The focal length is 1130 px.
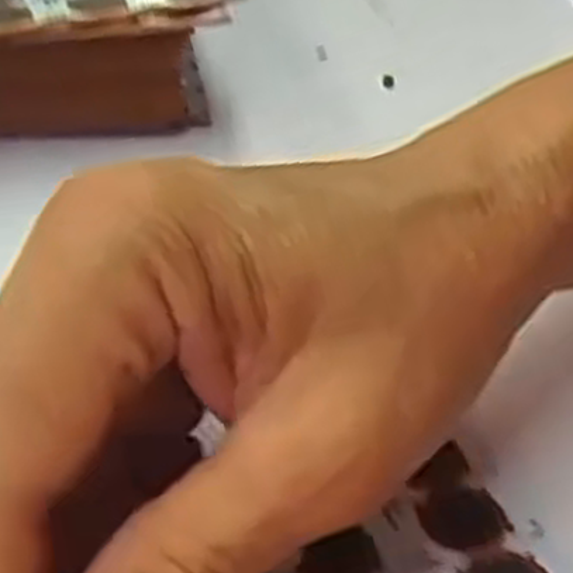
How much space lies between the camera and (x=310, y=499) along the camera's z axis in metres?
0.180

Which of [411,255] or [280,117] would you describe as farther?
[280,117]

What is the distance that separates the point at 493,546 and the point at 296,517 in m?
0.075

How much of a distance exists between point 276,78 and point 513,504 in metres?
0.213

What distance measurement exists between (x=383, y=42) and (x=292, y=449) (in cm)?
29.4

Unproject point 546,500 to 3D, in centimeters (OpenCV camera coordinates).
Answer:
(5.6, 4.6, 25.3)

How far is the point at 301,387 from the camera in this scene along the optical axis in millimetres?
183

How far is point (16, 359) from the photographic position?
0.172 metres

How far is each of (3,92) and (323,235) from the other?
19.5 centimetres

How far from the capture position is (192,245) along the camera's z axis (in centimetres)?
17.7

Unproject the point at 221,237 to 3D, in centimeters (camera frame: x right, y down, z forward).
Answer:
(-1.0, -0.8, 17.9)

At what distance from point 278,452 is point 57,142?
21.6 cm

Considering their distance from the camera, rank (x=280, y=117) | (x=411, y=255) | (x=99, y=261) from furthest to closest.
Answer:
(x=280, y=117) > (x=411, y=255) > (x=99, y=261)

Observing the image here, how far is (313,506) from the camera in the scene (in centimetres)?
18.1

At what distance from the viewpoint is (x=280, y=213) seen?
7.36 inches

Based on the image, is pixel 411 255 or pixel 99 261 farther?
pixel 411 255

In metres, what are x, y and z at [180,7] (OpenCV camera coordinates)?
(-0.033, -0.087, 0.349)

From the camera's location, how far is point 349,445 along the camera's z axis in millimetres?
181

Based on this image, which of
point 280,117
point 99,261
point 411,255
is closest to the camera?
point 99,261

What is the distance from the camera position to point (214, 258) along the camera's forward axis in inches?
7.07

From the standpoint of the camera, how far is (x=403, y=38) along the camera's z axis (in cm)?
45.0

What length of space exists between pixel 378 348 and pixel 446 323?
0.051 ft
